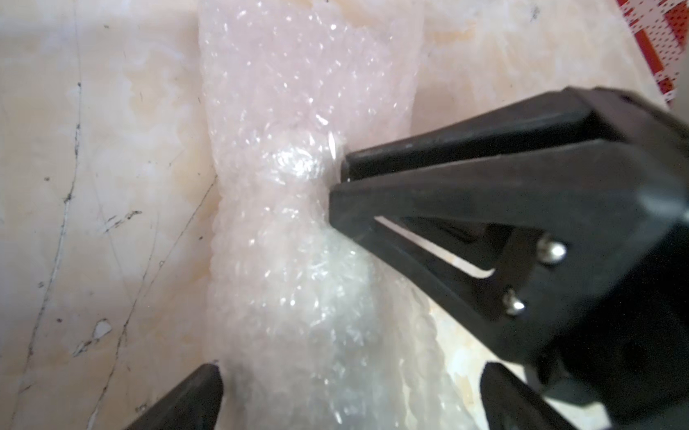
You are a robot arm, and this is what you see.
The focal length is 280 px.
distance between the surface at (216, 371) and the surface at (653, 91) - 56.5 centimetres
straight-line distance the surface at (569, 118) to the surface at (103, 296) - 18.5 centimetres
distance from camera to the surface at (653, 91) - 36.2 centimetres
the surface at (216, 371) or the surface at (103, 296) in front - The surface at (216, 371)
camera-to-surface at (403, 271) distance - 9.7 centimetres
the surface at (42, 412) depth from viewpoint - 10.5 centimetres
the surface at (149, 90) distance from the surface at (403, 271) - 15.3 centimetres
